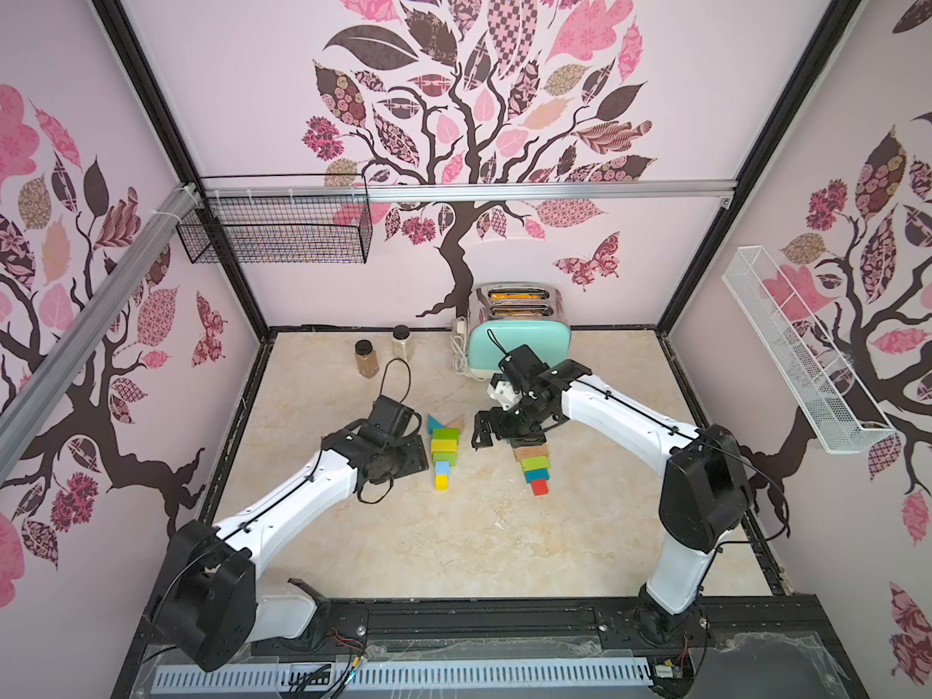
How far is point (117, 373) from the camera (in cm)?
72.5
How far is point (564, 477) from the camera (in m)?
0.948
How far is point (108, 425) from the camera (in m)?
0.719
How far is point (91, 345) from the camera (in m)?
0.631
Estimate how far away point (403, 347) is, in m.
1.112
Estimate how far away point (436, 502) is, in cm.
91.4
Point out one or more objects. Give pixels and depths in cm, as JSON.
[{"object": "teal block", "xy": [532, 475], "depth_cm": 94.3}, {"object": "red cube", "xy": [540, 487], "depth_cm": 92.7}, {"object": "green block", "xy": [527, 463], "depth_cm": 96.0}, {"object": "white toaster power cable", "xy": [461, 359], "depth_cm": 108.1}, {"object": "brown spice jar black lid", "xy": [369, 368], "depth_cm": 109.6}, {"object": "beige spice jar black lid", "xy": [402, 339], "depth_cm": 109.6}]
